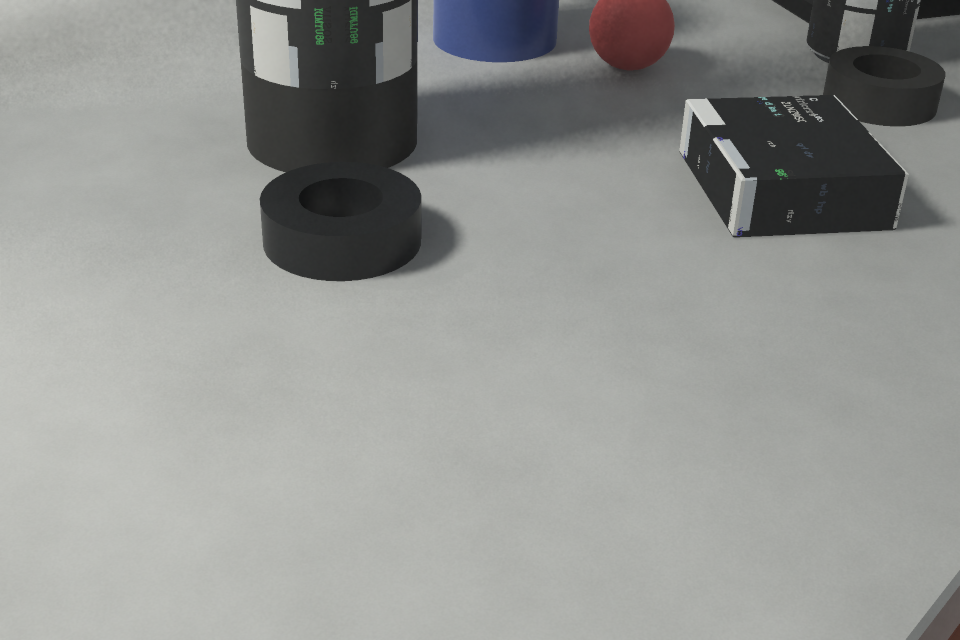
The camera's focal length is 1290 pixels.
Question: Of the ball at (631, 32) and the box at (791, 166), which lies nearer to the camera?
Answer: the box

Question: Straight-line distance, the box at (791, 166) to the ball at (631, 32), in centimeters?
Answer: 15.3 cm

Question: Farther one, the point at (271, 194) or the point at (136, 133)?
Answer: the point at (136, 133)

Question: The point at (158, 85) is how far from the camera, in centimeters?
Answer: 62.2 cm

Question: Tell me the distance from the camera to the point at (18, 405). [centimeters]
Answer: 40.5 cm

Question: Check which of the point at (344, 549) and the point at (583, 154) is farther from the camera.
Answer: the point at (583, 154)

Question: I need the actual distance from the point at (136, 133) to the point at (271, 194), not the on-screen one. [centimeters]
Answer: 12.0 cm

